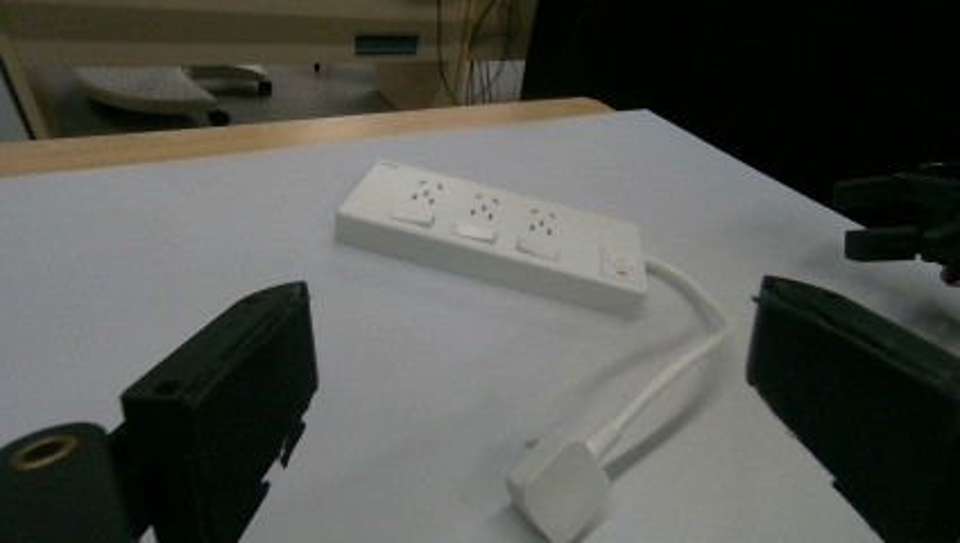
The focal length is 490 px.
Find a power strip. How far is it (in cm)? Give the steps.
Location: (417, 216)
Endpoints: (349, 197), (644, 274)
Size in pixels = √((644 - 349)² + (274 - 197)²) = 305 px
Real size ≈ 21.0 cm
Distance = focal length · real size / size in pixels = 490 · 21.0 / 305 = 33.7 cm
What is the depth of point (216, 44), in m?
1.25
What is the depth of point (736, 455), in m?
0.26
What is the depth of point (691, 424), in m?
0.27
